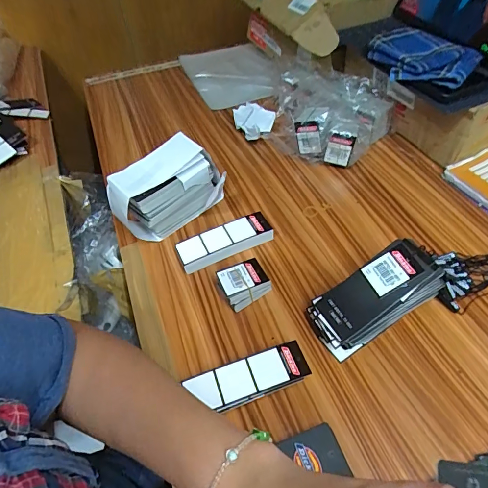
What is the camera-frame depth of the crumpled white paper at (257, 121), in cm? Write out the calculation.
Edge pixels: (233, 116), (276, 116)
Actual span across the line of sight: about 7.2 cm
Span in the image = 276 - 233 = 43 px
Focal length: about 380 px
Distance from the camera = focal length * actual span / span in the image = 380 * 7.2 / 43 = 63.6 cm
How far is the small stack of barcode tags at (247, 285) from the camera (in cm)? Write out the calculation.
Edge pixels: (223, 294), (263, 269)
Actual span across the line of sight: about 5.3 cm
Span in the image = sqrt((263 - 223)^2 + (294 - 269)^2) = 47 px
Distance from the camera = focal length * actual span / span in the image = 380 * 5.3 / 47 = 42.9 cm
